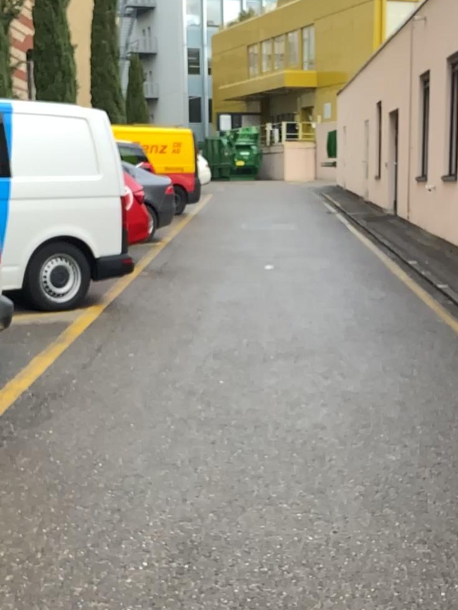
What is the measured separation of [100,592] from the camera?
3.43 m

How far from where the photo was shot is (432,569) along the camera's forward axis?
11.9 ft

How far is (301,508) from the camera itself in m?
4.19

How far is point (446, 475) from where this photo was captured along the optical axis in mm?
4547

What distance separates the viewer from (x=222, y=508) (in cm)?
421

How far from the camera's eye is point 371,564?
3.66m
